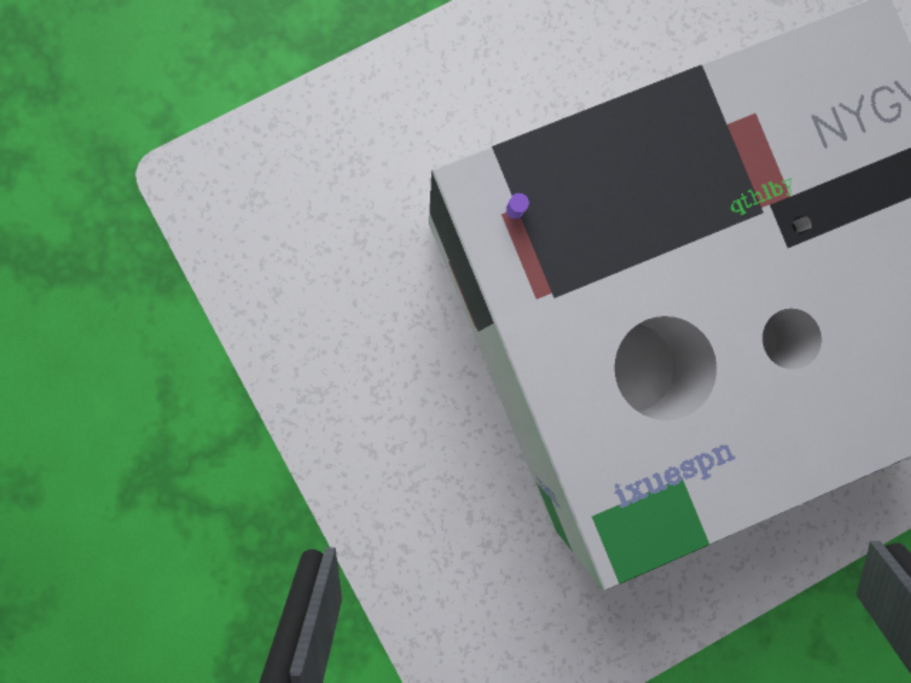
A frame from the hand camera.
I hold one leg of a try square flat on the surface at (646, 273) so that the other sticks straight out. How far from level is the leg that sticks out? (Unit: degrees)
90 degrees
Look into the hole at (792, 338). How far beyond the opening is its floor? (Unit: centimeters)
2 centimetres
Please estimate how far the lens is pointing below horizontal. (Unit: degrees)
87 degrees
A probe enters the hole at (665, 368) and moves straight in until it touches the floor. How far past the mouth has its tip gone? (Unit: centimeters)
3 centimetres
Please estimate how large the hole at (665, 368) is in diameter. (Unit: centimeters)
3 centimetres
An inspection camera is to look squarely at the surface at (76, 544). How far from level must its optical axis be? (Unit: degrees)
90 degrees
